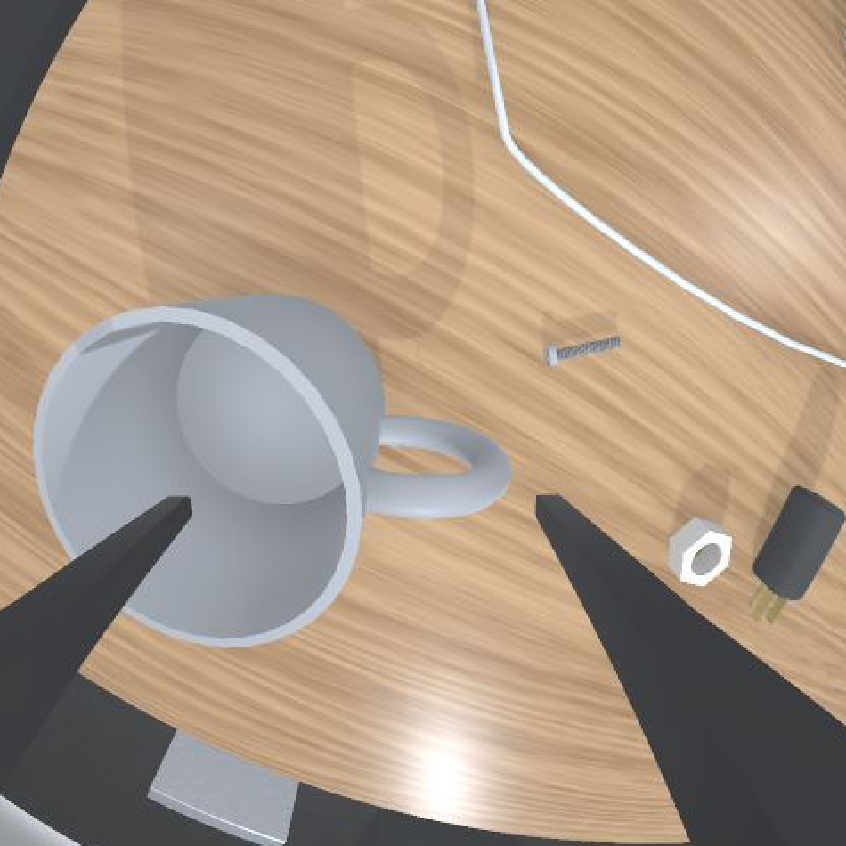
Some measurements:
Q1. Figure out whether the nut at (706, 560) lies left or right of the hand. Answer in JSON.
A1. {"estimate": "right"}

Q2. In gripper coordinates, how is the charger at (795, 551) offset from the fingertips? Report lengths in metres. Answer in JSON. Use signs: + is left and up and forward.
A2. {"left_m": -0.187, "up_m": -0.046, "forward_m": 0.035}

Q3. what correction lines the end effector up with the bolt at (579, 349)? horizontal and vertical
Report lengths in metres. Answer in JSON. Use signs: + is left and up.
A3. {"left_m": -0.073, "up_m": 0.033}

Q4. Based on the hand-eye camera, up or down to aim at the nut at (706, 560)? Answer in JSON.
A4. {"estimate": "down"}

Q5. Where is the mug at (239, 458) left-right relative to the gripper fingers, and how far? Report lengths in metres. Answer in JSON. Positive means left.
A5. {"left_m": 0.050}

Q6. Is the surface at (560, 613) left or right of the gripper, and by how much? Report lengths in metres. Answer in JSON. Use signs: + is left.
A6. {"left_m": -0.082}

